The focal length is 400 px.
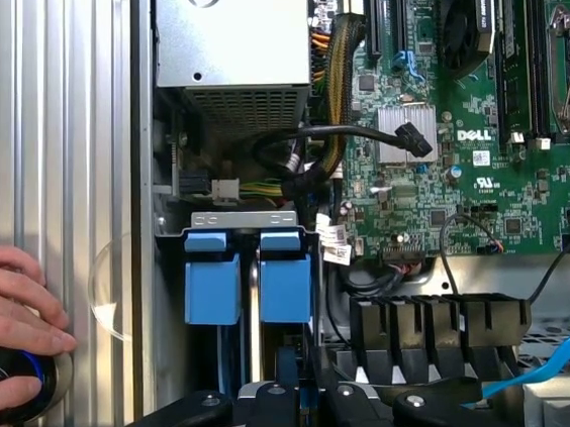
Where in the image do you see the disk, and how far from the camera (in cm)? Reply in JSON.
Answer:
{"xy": [285, 286], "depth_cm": 17.0}

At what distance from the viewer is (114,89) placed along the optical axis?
33.3cm

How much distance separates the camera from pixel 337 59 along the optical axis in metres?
0.229

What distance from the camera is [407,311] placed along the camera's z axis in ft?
0.769

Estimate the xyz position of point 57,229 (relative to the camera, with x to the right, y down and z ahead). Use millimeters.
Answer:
(-192, 14, 327)

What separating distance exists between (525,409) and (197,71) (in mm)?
251

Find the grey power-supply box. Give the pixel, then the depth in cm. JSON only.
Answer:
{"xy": [231, 34], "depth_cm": 16.2}

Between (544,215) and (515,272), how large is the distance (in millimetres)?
51

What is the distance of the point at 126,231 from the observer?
329 millimetres

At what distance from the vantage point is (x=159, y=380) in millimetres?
162

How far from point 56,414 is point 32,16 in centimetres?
33.9

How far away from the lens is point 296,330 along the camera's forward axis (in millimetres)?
177

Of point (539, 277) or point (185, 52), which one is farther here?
point (539, 277)

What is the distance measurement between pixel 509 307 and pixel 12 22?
1.443ft

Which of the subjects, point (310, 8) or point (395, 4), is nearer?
point (310, 8)

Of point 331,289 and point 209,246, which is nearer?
point 209,246

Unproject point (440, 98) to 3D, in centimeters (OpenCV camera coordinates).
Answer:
(12.3, -9.1, 31.6)

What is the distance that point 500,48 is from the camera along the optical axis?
1.022 feet

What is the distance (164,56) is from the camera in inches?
6.32
